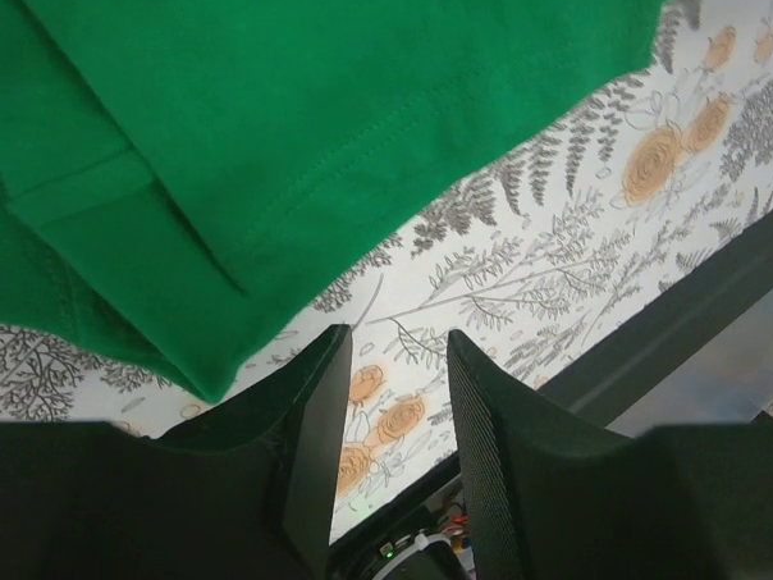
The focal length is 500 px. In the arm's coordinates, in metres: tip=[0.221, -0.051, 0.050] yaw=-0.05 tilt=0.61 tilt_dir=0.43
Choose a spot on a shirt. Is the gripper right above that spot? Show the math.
Shirt: at (320, 95)
Going straight down, the gripper lands at: (337, 273)
Gap right in the picture ≈ -0.005 m
Gap up in the picture ≈ 0.065 m
Picture right, in the arm's axes = (cos(yaw), sin(yaw)) = (cos(-0.05), sin(-0.05)) = (0.999, -0.050)
Picture up, in the arm's axes = (-sin(yaw), cos(yaw)) = (0.050, 0.999)
Move = gap right × picture right + gap up × picture up = -0.005 × (0.999, -0.050) + 0.065 × (0.050, 0.999) = (-0.002, 0.065) m
Target = tip + move = (0.221, -0.051) + (-0.002, 0.065) = (0.219, 0.014) m
Distance to move = √((-0.002)² + 0.065²) = 0.065 m
Lined up (within 0.02 m)? 0.065 ≥ 0.02, so no
